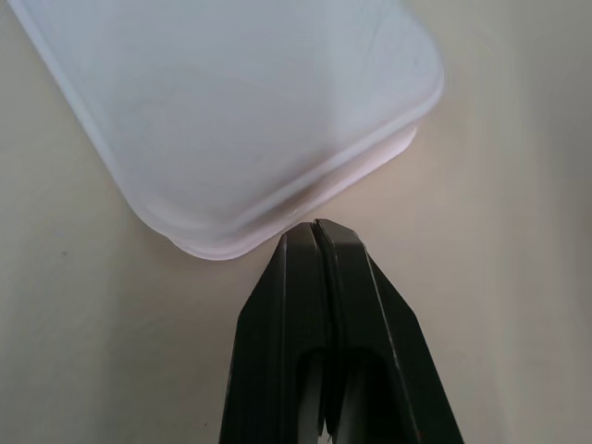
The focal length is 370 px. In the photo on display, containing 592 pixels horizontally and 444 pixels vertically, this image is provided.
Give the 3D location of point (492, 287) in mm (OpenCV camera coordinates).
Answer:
(58, 19, 104)

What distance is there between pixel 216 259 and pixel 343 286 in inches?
1.78

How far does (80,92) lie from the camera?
96 millimetres

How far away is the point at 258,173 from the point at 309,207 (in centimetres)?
1.9

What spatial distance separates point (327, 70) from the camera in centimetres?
9.8

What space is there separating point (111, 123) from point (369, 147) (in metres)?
0.066

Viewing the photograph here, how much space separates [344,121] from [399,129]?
15 mm

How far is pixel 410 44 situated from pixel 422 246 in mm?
58

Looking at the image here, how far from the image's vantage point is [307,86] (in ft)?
0.315

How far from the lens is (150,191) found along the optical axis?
0.086 metres

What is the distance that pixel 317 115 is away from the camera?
93mm

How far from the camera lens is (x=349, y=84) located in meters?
0.097

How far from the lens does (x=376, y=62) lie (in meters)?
0.100

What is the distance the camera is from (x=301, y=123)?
0.092m

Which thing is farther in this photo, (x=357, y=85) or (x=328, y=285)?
(x=357, y=85)

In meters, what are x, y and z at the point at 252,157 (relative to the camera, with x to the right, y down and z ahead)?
(-0.009, -0.015, 0.088)

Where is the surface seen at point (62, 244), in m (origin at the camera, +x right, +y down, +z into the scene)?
(-0.067, 0.007, 0.106)

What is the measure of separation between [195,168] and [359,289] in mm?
49

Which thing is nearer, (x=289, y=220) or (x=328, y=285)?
(x=328, y=285)

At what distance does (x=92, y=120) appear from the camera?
0.093m
